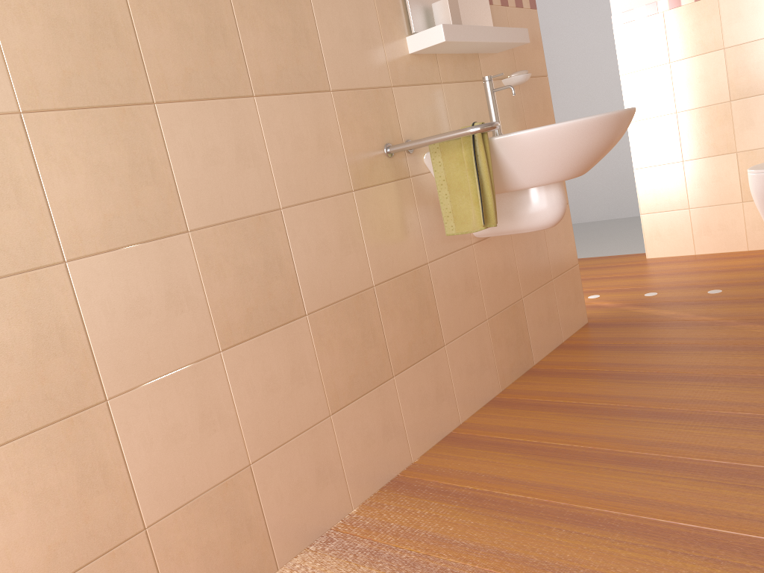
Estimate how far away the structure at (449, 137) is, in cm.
184.4
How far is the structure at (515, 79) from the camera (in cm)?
245.2
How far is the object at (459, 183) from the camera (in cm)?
190.6
